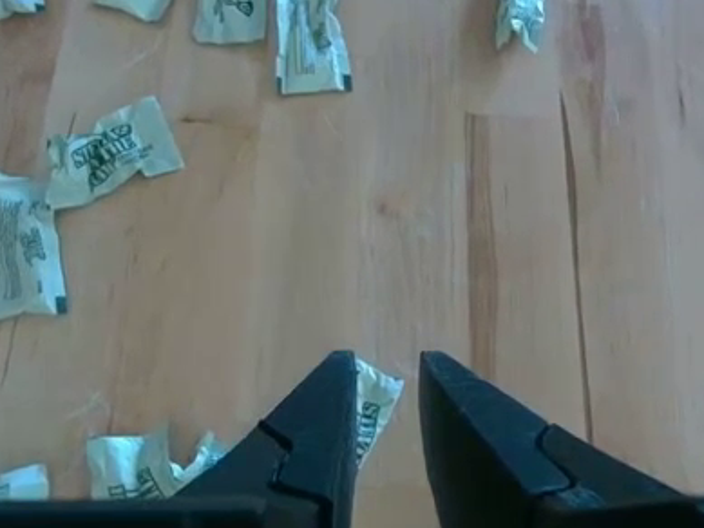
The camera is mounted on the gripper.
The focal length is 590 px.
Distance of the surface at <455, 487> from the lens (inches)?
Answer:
3.4 in.
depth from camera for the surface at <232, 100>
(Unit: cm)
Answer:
25.1 cm.
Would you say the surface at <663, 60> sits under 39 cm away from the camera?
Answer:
Yep.
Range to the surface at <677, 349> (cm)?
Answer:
23.1 cm.
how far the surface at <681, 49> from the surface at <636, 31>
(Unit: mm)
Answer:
22 mm.
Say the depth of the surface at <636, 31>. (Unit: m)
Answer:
0.278 m.
